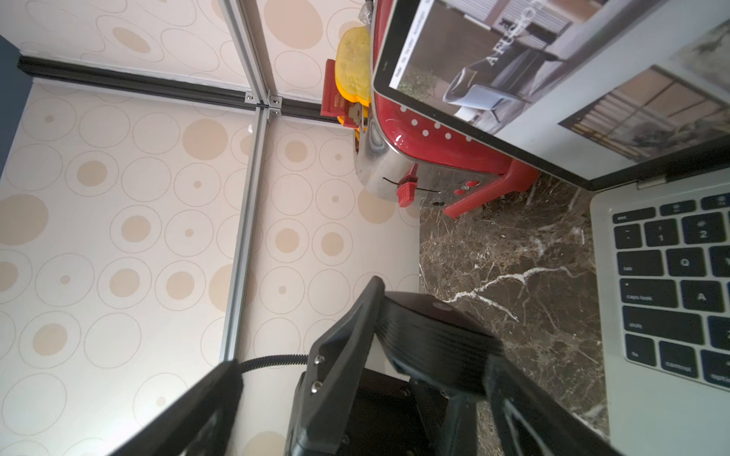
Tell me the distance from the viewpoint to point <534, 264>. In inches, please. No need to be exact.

Approx. 11 in.

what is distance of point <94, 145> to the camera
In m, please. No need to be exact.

Approx. 0.60 m.

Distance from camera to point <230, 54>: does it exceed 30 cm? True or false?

True.

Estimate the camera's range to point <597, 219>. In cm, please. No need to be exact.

Approx. 21 cm.

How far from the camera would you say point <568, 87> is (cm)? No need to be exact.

Approx. 14 cm.

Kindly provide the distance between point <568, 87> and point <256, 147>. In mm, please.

Approx. 629 mm.

